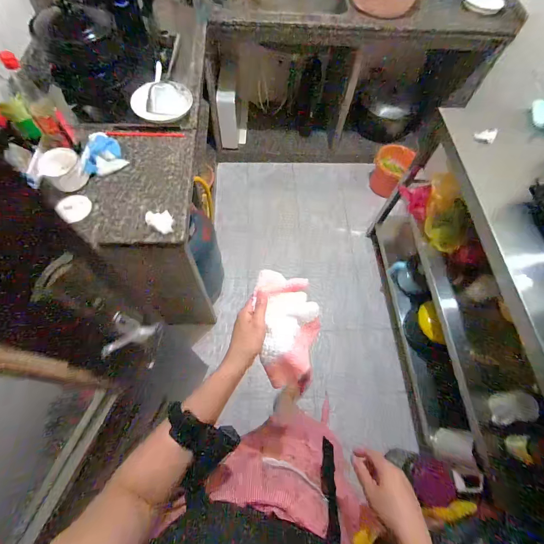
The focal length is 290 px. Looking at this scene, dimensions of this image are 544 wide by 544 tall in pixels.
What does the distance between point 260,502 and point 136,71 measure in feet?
4.214

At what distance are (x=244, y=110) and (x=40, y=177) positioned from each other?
1.362 m

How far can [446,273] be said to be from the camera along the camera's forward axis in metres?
1.131

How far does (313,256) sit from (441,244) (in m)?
0.777

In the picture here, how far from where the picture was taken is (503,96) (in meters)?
1.478

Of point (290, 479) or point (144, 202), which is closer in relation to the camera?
point (290, 479)

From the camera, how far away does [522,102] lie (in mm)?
1394

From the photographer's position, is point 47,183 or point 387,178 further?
point 387,178

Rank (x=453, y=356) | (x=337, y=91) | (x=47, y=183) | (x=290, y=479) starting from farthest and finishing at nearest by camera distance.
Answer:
1. (x=337, y=91)
2. (x=453, y=356)
3. (x=47, y=183)
4. (x=290, y=479)

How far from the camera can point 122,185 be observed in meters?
0.802

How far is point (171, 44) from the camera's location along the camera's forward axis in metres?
1.039

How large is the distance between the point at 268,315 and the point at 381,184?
163.9 centimetres

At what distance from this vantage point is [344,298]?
1.753 m

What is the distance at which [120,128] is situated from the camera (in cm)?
90.4

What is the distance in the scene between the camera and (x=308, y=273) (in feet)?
5.941

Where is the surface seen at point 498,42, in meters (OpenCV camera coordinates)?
(1.059, -1.073, 1.369)

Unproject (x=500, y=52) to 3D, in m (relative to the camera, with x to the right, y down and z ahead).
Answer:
(1.076, -1.036, 1.381)

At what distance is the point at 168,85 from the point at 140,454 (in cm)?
96.8

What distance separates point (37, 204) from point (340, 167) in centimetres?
155.6

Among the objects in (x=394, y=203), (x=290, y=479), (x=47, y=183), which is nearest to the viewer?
(x=290, y=479)

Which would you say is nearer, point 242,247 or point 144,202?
point 144,202

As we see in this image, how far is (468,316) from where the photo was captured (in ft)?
3.446

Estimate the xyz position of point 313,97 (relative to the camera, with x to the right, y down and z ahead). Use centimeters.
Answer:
(24.6, -102.7, 172.8)
